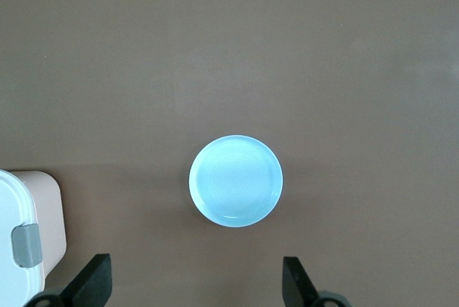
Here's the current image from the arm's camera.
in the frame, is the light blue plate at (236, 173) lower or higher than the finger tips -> In the frame, the light blue plate at (236, 173) appears higher than the finger tips.
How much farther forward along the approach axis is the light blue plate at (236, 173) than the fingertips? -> About 0.423 metres, forward only.
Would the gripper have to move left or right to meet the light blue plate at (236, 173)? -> Going by the photo, right.
